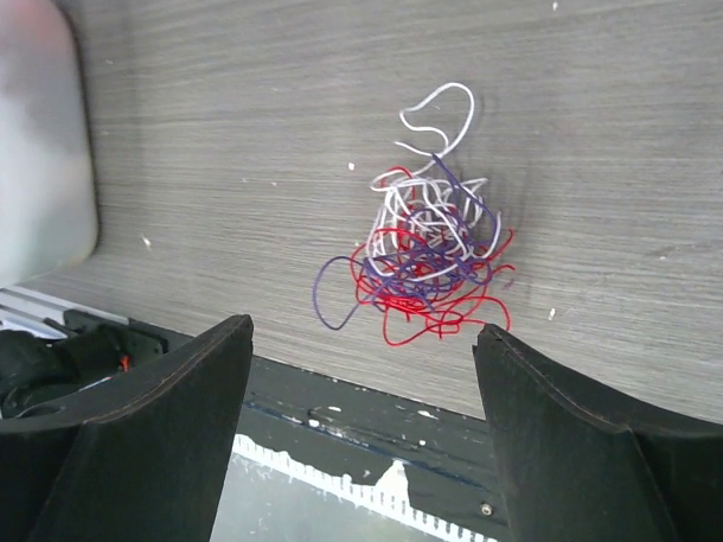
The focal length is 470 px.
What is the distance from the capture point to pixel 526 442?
0.099 meters

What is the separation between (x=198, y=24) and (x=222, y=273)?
0.229m

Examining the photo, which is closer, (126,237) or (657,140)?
(657,140)

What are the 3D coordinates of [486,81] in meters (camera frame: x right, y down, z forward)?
(0.083, -0.125, 0.304)

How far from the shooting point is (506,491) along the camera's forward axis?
0.114 metres

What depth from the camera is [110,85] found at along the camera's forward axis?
48.8 centimetres

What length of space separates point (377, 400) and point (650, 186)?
0.873 ft

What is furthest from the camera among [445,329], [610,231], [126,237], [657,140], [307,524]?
[126,237]

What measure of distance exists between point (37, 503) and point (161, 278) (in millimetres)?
496

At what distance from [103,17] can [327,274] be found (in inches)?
13.94

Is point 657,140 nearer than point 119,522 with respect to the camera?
No

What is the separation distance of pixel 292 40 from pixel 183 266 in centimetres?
25.7

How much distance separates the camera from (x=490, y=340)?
0.422 ft

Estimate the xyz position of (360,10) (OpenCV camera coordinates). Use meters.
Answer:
(0.000, -0.189, 0.335)

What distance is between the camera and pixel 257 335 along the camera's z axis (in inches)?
18.26

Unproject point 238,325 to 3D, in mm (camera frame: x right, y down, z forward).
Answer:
(-35, 16, 135)

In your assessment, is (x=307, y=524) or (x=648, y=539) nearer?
(x=648, y=539)

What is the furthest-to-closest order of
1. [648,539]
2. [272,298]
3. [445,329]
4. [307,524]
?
1. [307,524]
2. [272,298]
3. [445,329]
4. [648,539]

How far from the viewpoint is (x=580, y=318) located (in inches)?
12.16

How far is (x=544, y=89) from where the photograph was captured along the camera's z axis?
0.288m

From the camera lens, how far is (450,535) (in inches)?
15.74

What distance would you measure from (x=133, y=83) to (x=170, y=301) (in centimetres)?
23.0

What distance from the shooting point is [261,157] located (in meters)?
0.411
